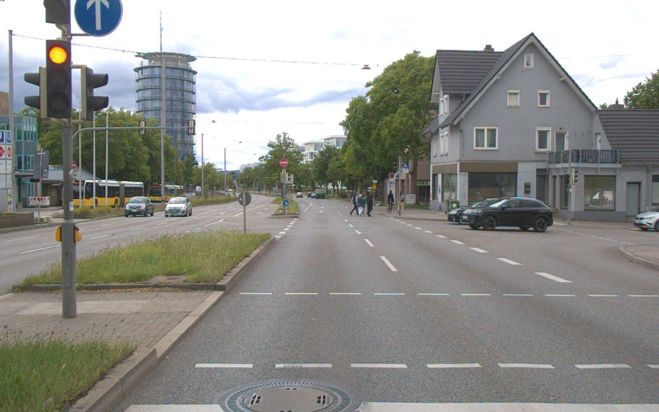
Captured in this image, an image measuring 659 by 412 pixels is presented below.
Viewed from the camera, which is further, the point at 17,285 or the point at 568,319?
the point at 17,285

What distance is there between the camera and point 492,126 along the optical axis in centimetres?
4357

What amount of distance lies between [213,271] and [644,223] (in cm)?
3081

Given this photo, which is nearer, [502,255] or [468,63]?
[502,255]

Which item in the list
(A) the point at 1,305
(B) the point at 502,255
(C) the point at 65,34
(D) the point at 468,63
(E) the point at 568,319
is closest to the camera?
(C) the point at 65,34

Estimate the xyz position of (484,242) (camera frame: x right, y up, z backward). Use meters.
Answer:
(5.24, -1.16, -21.21)

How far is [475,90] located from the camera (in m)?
45.0

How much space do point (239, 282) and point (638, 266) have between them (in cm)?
941

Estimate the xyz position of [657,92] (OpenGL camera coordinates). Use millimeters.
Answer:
(26523, 8764, -50295)

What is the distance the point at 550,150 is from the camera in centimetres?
4371

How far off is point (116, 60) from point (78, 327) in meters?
3.05

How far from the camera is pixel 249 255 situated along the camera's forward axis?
45.2ft

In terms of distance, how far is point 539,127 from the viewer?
43648 millimetres

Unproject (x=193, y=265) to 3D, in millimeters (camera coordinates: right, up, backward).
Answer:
(-2390, -1001, -11165)

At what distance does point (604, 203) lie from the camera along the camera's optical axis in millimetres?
39848

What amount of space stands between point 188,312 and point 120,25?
345cm

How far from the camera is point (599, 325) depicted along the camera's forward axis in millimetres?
7684

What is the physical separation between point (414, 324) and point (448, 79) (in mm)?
41525

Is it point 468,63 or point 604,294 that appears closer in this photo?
point 604,294

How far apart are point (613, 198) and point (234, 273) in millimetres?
35045

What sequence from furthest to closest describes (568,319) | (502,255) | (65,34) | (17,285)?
(502,255) → (17,285) → (568,319) → (65,34)

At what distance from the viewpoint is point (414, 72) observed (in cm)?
6051

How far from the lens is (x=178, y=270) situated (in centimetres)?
1076
